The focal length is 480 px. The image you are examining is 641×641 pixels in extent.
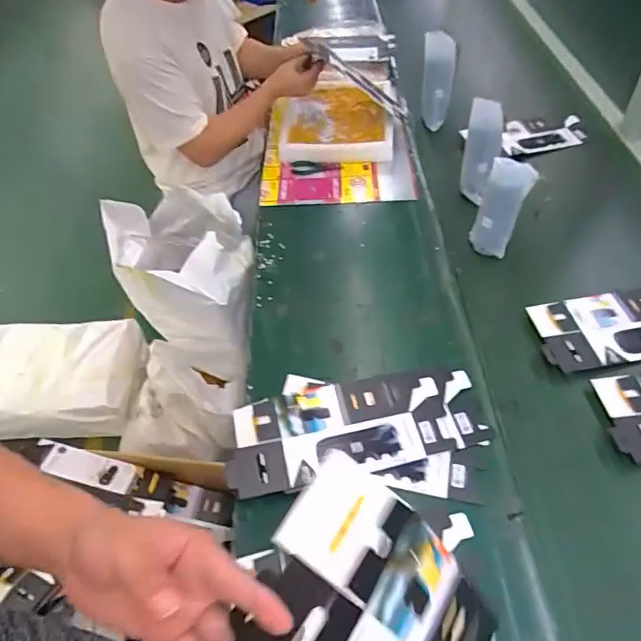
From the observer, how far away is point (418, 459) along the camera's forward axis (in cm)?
71.3

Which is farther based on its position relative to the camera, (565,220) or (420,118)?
(565,220)

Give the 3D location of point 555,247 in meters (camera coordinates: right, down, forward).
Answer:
(0.835, -0.260, 1.720)

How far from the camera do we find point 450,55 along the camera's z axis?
1.229 meters

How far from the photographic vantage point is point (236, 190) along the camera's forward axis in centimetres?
145.6

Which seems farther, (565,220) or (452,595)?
(565,220)

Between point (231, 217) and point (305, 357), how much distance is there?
53.1cm

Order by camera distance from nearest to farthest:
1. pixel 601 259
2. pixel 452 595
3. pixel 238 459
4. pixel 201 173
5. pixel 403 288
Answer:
pixel 452 595
pixel 238 459
pixel 403 288
pixel 201 173
pixel 601 259

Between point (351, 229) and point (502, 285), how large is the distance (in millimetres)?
347

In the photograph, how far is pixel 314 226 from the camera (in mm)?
1095

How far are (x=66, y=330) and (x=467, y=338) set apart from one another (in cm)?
141.1

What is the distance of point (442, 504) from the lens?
67.6 cm

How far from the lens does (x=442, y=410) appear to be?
2.479 ft

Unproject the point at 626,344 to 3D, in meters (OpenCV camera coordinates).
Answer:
(0.531, 0.041, 0.834)

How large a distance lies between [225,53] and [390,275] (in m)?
0.813

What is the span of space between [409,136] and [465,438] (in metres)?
0.838

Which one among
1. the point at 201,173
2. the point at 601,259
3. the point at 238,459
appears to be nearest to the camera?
the point at 238,459

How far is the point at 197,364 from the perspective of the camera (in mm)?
1323

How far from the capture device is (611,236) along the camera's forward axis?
5.297 feet

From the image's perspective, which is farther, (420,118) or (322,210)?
(420,118)

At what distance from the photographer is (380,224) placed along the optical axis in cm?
109.3

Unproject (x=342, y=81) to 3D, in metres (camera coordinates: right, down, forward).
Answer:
(0.066, -0.707, 1.443)

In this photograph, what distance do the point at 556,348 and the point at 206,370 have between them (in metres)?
0.895
